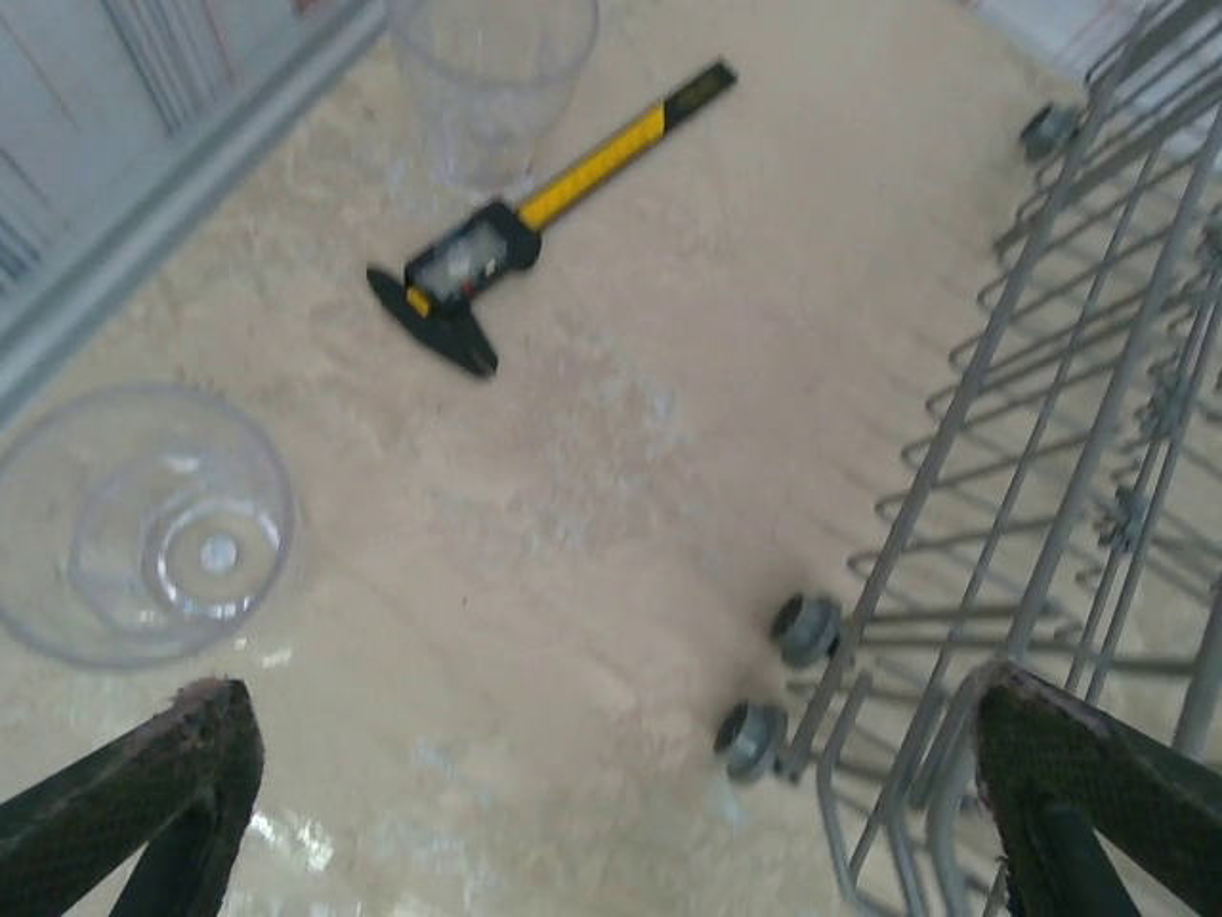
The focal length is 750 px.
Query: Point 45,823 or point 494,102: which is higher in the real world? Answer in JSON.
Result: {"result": "point 45,823"}
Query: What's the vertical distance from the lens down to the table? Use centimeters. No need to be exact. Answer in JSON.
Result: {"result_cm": 32}
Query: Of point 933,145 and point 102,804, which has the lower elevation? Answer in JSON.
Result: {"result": "point 933,145"}
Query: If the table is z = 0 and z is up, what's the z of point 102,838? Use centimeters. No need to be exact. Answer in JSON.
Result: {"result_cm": 24}
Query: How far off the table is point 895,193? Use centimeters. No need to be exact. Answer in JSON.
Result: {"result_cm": 0}
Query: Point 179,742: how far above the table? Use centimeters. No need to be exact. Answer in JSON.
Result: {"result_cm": 23}
